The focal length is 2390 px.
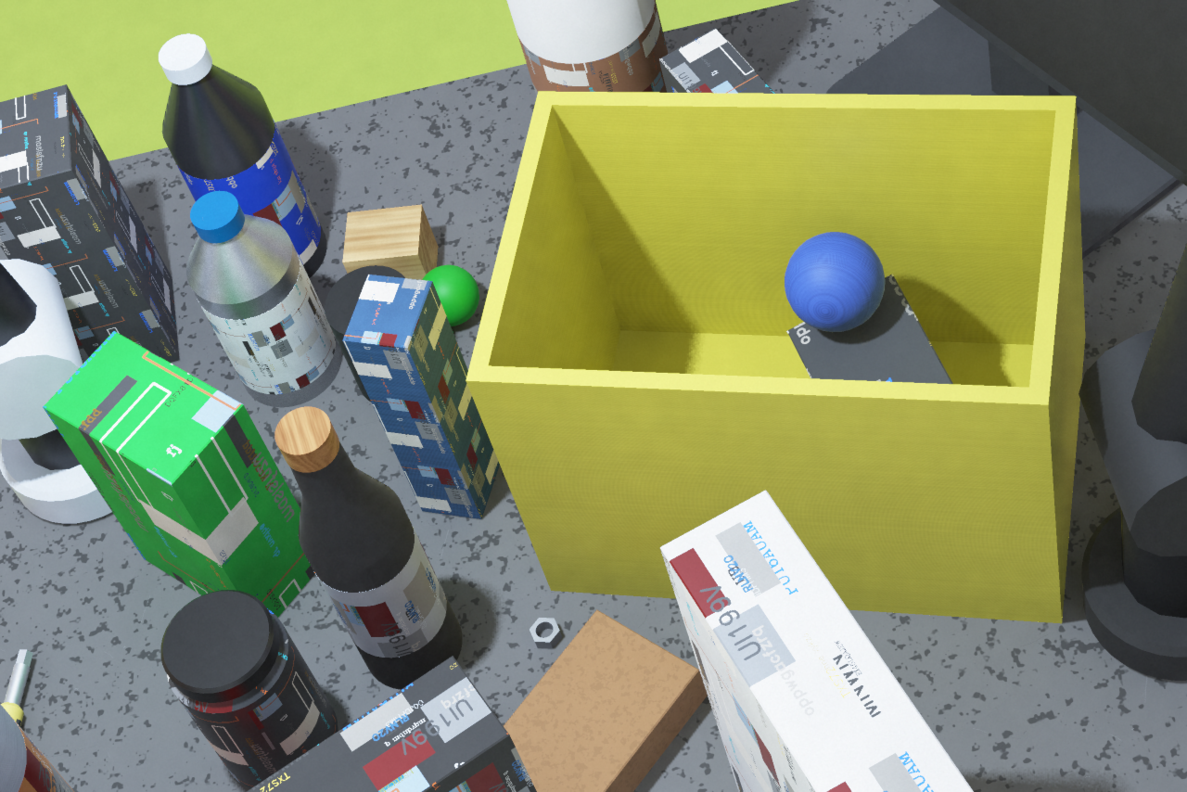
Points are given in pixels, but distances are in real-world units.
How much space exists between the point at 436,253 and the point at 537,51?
0.187 m

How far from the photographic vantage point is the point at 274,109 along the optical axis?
9.453ft

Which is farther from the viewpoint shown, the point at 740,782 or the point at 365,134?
the point at 365,134

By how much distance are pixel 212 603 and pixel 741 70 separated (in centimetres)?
43.4

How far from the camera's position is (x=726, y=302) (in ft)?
4.854

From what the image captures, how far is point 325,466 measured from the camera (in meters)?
1.243

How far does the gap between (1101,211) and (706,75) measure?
10.94 inches

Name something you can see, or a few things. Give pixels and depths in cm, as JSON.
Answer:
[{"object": "block", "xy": [390, 240], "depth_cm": 154.9}, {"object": "jar", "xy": [245, 683], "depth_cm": 128.8}]

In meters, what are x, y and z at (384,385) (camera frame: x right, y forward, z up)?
(-0.119, 1.361, 0.006)

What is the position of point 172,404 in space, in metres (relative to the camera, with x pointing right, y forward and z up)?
(-0.236, 1.343, -0.005)

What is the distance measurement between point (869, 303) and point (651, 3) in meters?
0.255

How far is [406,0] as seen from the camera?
2.945 metres

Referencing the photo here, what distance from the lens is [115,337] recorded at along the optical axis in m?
1.379

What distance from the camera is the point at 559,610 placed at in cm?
141.9

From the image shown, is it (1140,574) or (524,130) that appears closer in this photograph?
(1140,574)

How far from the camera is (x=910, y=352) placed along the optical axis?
1350 mm

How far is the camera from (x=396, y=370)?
1.344 meters

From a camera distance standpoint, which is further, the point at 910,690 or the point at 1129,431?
the point at 910,690
